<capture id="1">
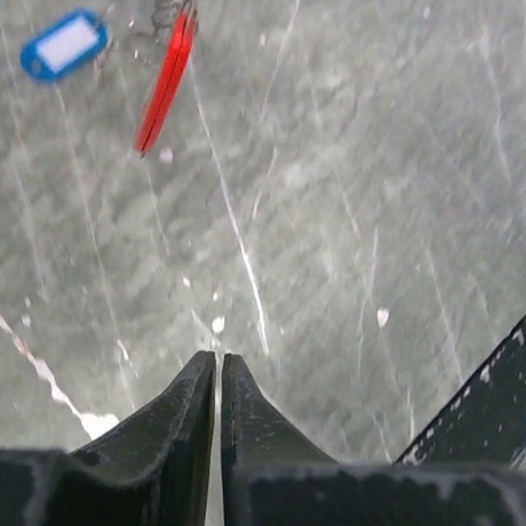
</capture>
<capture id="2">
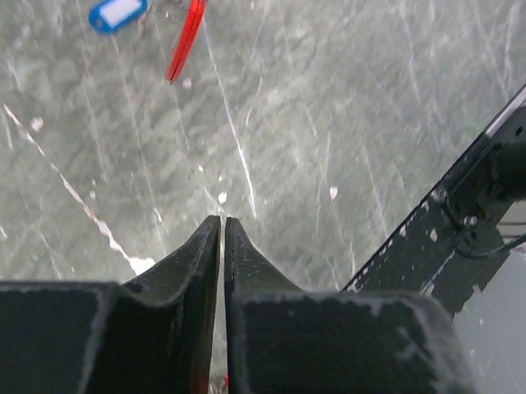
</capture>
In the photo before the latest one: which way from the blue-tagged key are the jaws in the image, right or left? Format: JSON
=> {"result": "right"}
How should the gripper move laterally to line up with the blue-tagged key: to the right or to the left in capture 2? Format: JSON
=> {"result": "left"}
